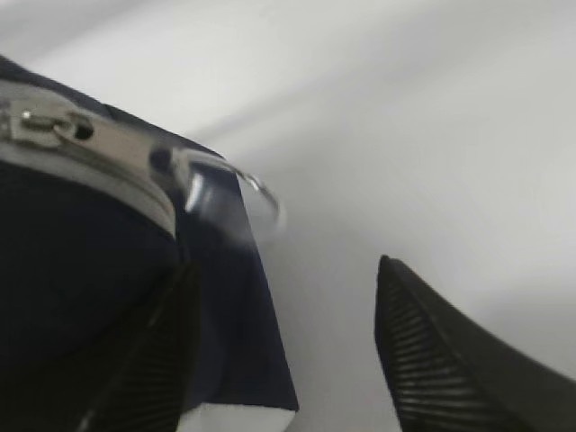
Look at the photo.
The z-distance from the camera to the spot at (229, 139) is 30 cm.
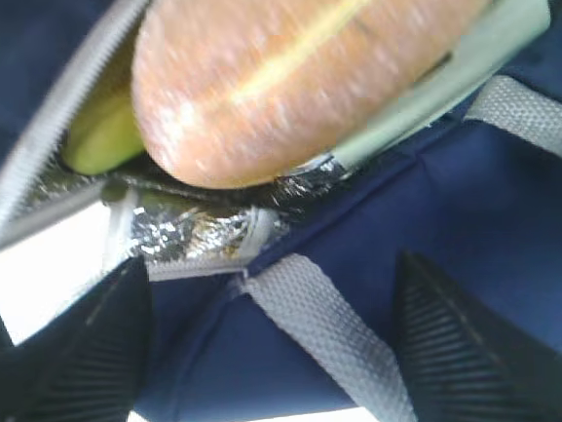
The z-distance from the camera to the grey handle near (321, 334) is 11 cm.
